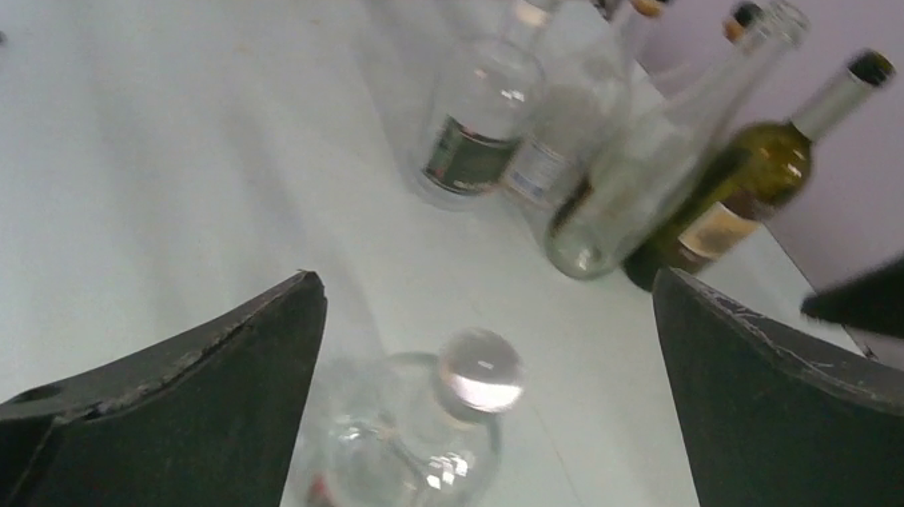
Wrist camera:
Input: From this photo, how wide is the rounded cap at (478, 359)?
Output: Approx. 3.4 cm.
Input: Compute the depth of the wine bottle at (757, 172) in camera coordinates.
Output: Approx. 45.9 cm.
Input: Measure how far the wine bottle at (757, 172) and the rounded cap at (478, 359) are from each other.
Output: Approx. 33.5 cm.
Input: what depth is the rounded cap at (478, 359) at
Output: Approx. 22.0 cm.
